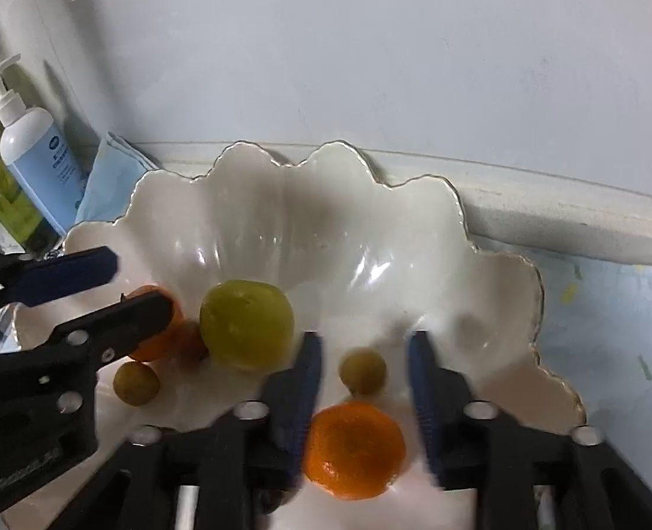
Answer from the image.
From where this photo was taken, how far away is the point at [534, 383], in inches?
Approximately 4.6 in.

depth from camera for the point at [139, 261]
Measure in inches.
Approximately 8.6 in.

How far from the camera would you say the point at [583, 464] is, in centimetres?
Approximately 4.9 cm.

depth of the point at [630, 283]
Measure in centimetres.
Approximately 17.0 cm.

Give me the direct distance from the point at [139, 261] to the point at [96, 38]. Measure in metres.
Approximately 0.166 m.

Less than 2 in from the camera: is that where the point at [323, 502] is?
No.

